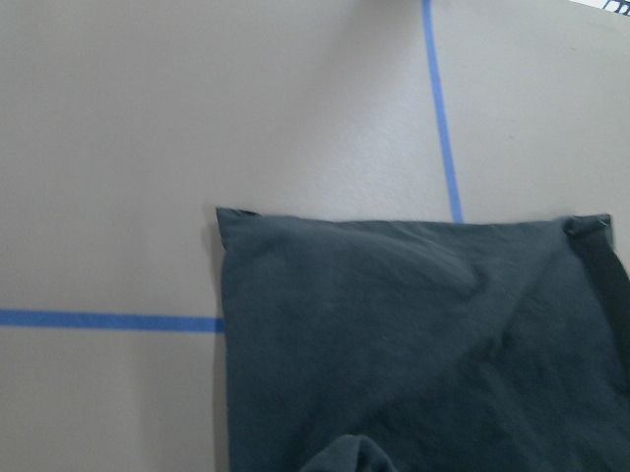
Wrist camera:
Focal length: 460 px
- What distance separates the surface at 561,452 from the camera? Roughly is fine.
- About 0.32 meters
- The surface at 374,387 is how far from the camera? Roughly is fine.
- About 0.30 meters
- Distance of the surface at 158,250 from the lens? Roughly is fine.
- About 0.31 meters
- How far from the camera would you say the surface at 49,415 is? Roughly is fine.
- About 0.26 meters
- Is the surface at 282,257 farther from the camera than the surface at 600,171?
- No
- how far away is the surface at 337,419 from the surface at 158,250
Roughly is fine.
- About 0.16 meters
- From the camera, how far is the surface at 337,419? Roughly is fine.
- About 0.29 meters
